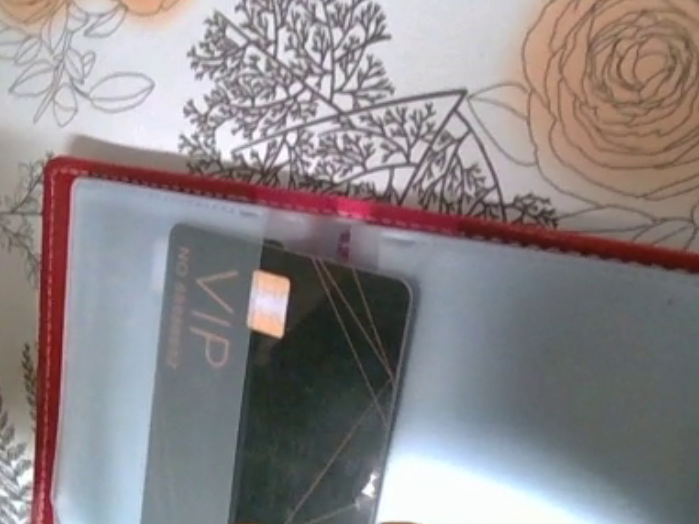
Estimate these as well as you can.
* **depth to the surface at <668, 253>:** 10.7 centimetres.
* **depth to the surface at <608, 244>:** 11.1 centimetres.
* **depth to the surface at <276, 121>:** 14.1 centimetres.
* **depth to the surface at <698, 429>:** 10.4 centimetres.
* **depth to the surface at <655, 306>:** 10.7 centimetres.
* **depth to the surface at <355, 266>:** 13.1 centimetres.
